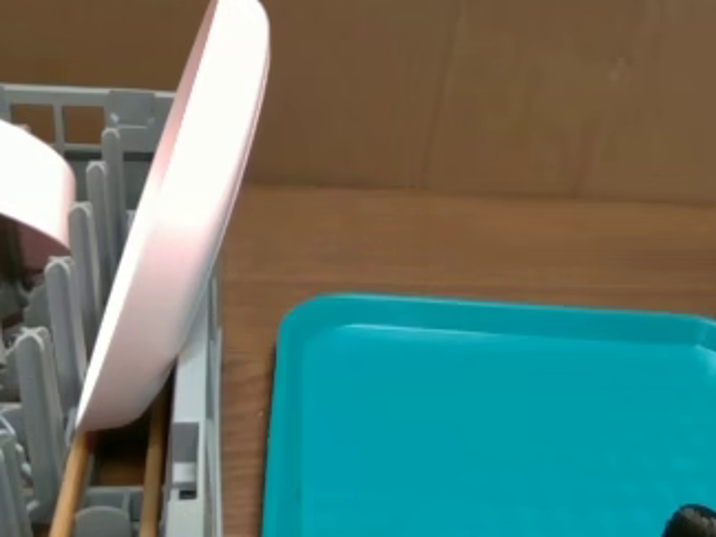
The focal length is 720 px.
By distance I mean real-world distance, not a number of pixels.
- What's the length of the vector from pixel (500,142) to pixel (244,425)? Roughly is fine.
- 374 mm
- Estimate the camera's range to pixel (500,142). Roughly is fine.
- 623 mm
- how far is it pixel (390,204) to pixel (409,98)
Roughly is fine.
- 87 mm
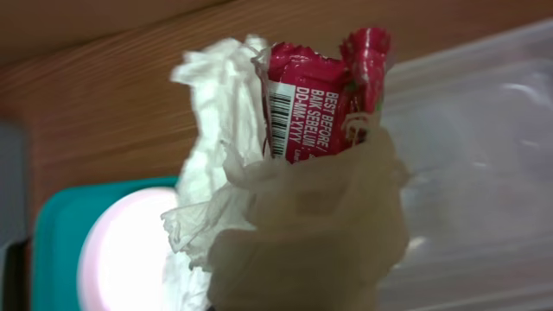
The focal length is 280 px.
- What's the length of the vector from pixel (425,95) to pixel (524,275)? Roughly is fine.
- 200 mm
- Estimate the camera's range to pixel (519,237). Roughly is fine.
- 272 mm
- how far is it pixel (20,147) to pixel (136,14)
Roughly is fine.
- 230 mm
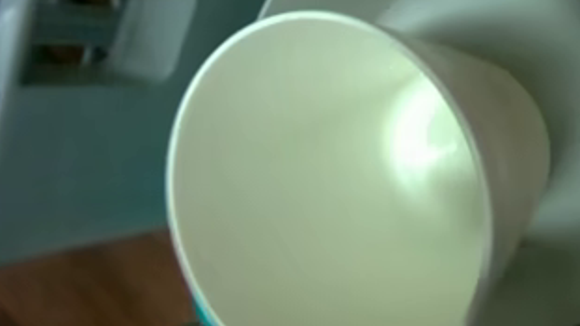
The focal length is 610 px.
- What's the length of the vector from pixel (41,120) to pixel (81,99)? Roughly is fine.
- 11 mm
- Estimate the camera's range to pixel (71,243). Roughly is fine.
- 205 mm
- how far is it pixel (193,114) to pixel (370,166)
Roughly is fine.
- 57 mm
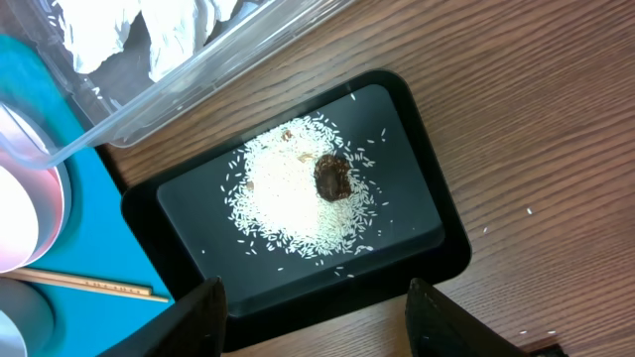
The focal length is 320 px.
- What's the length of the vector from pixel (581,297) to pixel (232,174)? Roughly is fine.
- 362 mm
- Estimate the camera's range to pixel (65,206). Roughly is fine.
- 312 mm
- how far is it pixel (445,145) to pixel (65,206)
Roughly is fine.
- 366 mm
